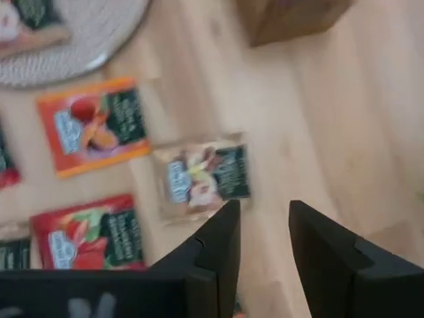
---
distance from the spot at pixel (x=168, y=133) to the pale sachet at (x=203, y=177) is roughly 0.05 m
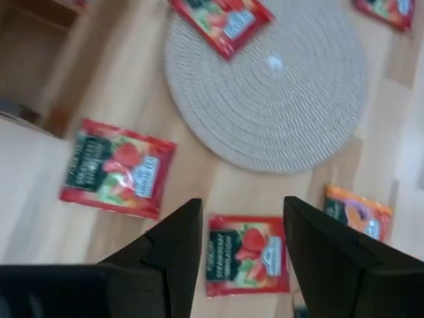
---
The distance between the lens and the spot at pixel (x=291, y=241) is 0.09 m.
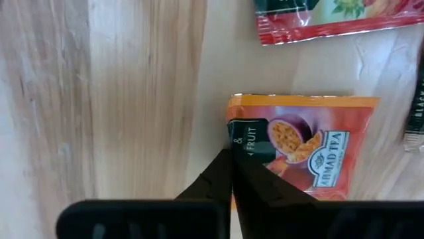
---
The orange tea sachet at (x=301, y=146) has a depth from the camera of 0.10 m.
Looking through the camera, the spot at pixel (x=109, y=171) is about 0.10 m away.
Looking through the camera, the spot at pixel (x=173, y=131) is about 0.10 m away.
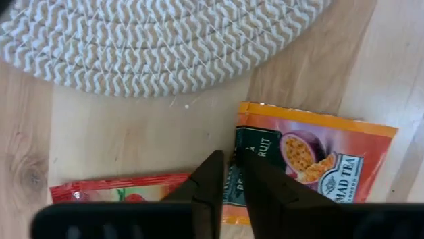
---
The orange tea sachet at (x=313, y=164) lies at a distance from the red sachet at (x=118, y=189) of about 0.09 m.
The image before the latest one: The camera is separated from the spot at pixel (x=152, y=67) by 0.09 m.
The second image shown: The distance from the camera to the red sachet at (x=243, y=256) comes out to 0.24 m.
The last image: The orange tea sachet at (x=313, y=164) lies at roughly 0.10 m from the camera.
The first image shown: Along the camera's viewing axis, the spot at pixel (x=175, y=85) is 0.24 m out.
